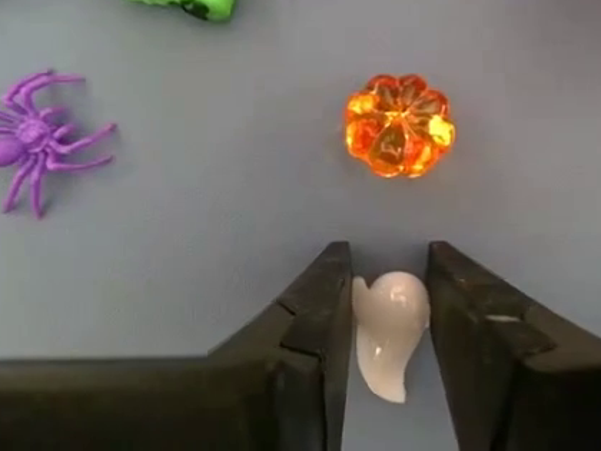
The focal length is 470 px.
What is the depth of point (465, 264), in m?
0.09
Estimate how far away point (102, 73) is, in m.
0.10
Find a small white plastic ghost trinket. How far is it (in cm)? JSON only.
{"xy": [387, 330], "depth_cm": 9.8}
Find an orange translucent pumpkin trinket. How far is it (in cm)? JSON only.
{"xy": [398, 125], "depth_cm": 9.6}
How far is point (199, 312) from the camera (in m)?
0.11
